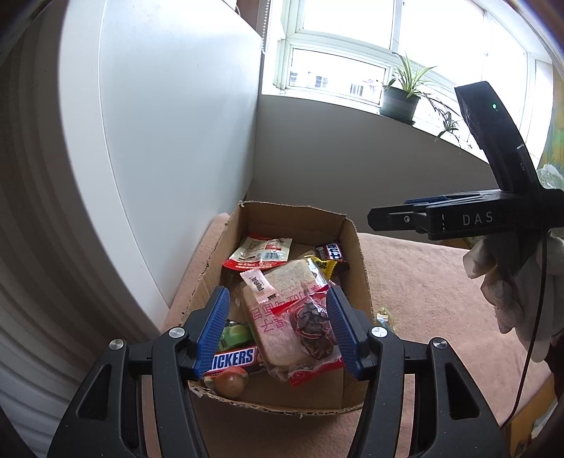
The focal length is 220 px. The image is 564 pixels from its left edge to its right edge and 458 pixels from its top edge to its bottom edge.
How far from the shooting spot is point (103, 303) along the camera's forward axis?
188 mm

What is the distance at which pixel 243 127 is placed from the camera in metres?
0.51

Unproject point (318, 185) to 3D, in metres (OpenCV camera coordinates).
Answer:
(0.148, -0.177, 0.767)

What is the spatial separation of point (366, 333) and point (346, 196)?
2.501 ft

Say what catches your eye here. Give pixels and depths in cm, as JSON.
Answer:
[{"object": "potted green plant", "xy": [402, 98], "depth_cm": 52.9}, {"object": "open brown cardboard box", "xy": [356, 254], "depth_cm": 25.5}]

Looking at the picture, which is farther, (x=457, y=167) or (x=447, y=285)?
(x=457, y=167)

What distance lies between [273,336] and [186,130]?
0.25 m

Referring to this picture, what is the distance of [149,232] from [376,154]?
0.73 m

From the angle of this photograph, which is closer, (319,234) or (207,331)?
(207,331)

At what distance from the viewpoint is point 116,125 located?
111 mm

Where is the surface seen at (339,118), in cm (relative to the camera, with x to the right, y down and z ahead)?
(20.0, -37.7, 61.3)

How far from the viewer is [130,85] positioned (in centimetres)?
10.8

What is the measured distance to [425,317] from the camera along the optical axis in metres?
0.24

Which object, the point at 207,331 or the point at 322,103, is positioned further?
the point at 322,103

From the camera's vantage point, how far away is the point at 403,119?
58.6 cm

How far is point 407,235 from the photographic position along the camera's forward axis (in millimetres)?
865

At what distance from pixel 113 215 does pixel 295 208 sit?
0.24 m

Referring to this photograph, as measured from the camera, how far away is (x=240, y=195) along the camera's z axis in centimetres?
61.8
